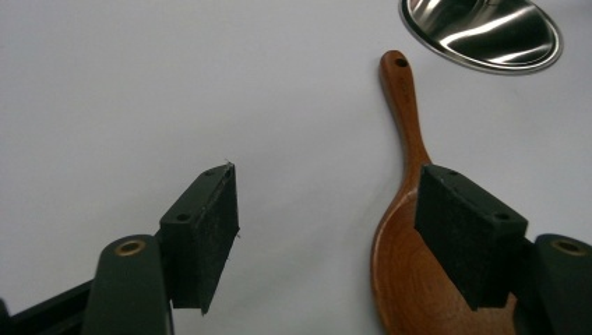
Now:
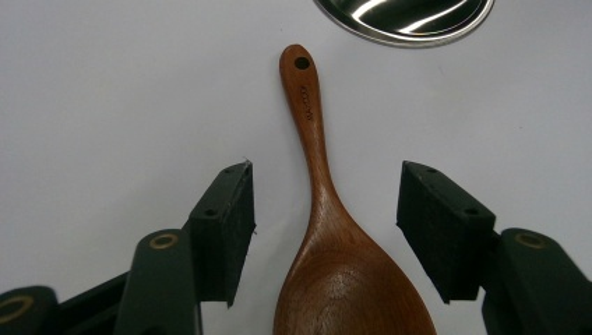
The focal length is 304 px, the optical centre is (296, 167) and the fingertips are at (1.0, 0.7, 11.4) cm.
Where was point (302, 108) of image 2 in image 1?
[401, 93]
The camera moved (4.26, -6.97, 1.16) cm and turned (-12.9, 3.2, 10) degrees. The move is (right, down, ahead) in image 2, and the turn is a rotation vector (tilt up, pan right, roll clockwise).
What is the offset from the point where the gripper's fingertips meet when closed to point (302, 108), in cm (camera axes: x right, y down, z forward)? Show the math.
In image 1: (401, 93)
Lens distortion: small
Without the rotation = (401, 93) rotated by (12.9, -3.2, -10) degrees = (369, 0)
Disparity in y = 0 − 108 = -108 px
Pixels from centre = 0 − 167 = -167 px
Depth = (focal length × move down − pixels from centre × move ahead) ÷ disparity = (304 × (-6.97) − (-167) × 1.16) ÷ (-108) = (-2118.88 − (-193.72)) ÷ (-108) = -1925.16 ÷ (-108) = 17.8 cm
Right of the camera = (x − centre x) × depth ÷ focal length = (302 − 296) × 17.8 ÷ 304 = 0.4 cm
Down from the camera = (y − centre y) × depth ÷ focal length = (108 − 167) × 17.8 ÷ 304 = -3.5 cm
From the fingertips = (right, down, depth) − fingertips = (0.4, -3.5, 17.8) − (1.0, 0.7, 11.4) = (-0.6, -4.2, 6.4) cm
Between the fingers? no
